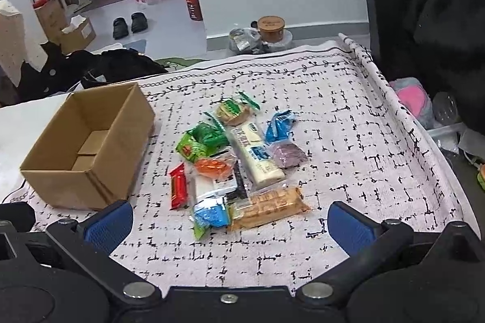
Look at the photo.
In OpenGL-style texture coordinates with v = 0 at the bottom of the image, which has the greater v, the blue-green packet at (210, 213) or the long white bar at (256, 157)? the long white bar
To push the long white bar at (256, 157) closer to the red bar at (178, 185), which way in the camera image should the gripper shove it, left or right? left
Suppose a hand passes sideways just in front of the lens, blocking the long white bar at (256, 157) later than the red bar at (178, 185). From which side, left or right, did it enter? left
